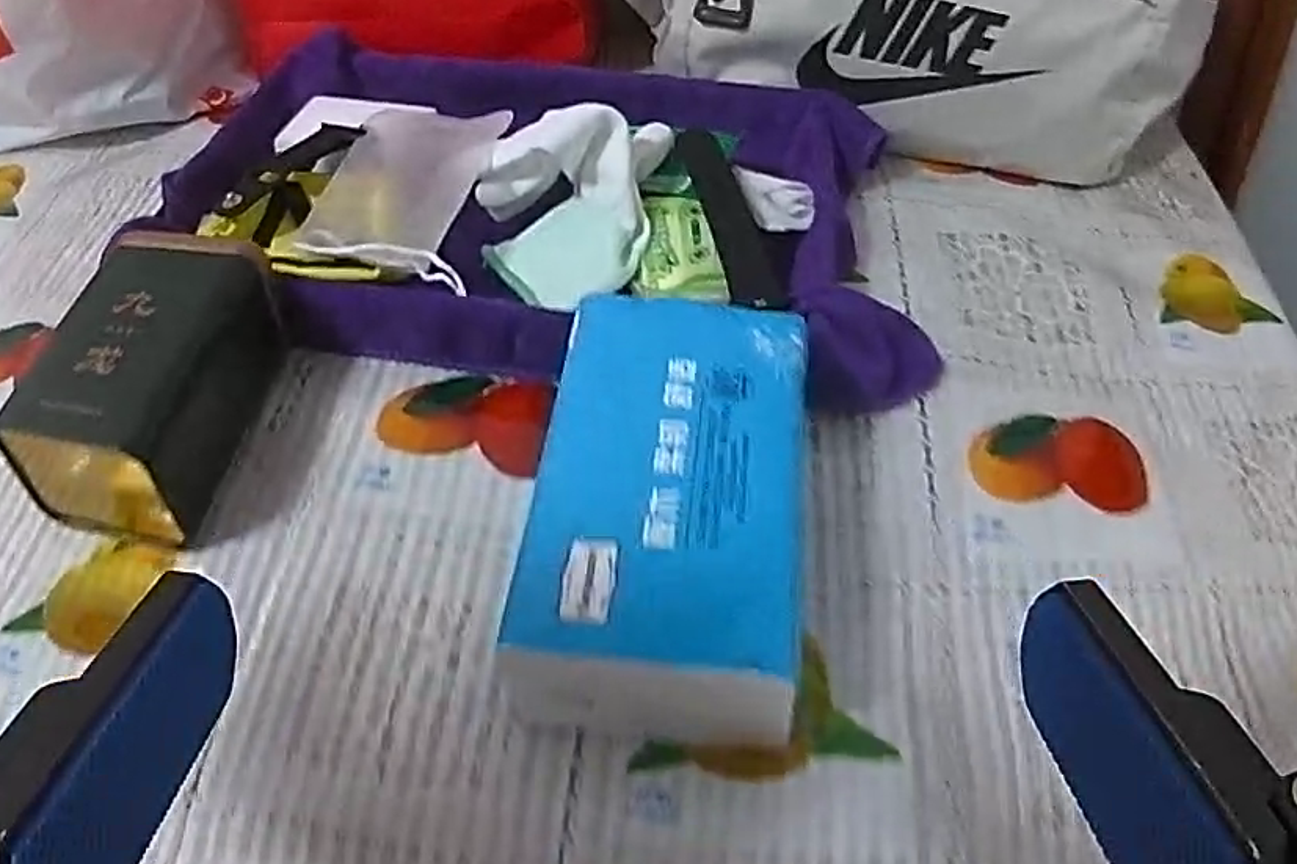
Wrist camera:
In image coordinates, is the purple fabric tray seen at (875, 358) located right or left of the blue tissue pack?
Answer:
right
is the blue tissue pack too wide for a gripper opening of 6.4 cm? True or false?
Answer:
true
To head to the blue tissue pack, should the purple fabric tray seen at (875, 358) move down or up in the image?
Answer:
down
